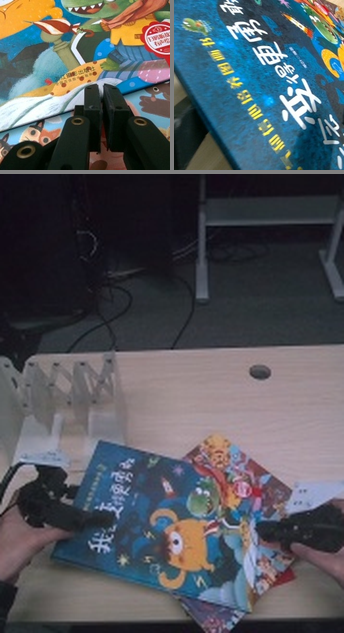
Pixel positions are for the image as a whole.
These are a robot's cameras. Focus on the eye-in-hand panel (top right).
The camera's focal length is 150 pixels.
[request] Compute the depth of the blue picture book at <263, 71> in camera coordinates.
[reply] 3.5 inches
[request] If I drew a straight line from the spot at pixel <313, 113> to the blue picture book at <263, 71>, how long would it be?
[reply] 1.5 inches
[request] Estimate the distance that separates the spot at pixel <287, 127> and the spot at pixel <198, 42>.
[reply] 2.4 inches
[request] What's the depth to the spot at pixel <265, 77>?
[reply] 3.4 inches
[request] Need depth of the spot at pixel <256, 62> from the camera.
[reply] 3.5 inches
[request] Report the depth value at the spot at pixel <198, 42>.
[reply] 3.0 inches
